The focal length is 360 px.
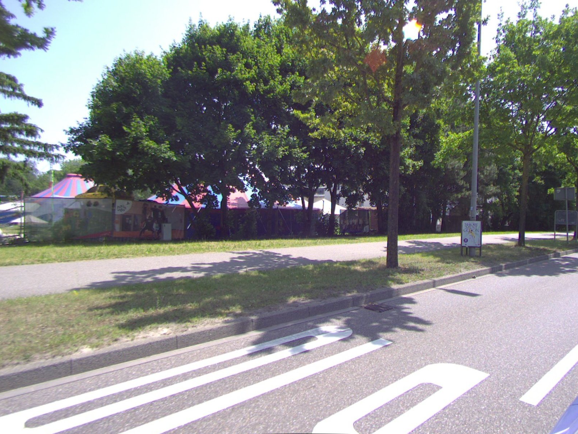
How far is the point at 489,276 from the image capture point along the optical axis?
886 centimetres

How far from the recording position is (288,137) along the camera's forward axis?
16420mm

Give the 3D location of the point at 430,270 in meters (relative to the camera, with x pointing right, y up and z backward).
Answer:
(3.42, -1.24, -8.50)

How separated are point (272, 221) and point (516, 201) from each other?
30.2 meters

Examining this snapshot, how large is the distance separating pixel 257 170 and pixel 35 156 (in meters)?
8.49

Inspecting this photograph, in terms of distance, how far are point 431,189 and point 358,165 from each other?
1226 cm

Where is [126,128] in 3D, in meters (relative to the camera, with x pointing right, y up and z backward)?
(-6.77, 3.56, -15.36)

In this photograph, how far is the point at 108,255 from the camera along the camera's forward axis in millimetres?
9367

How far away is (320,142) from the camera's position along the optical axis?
60.7 feet

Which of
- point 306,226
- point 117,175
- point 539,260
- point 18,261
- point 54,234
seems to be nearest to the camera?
point 18,261

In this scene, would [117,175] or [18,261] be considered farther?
[117,175]

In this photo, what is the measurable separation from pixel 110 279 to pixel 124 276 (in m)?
0.35

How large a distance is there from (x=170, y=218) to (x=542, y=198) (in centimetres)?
3751

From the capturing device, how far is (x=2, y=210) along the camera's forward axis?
1429 cm

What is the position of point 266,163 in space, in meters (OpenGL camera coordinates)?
(-1.01, 2.36, -16.52)

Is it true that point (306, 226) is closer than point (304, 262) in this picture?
No

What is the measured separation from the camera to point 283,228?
76.7ft

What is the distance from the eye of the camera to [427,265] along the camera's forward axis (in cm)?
943

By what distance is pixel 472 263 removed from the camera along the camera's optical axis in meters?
9.81

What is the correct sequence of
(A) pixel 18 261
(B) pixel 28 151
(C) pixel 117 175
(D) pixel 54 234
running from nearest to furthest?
(A) pixel 18 261 < (B) pixel 28 151 < (D) pixel 54 234 < (C) pixel 117 175

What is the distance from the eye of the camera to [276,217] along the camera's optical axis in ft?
93.9

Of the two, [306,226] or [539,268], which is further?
[306,226]

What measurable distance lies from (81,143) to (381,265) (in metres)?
15.4
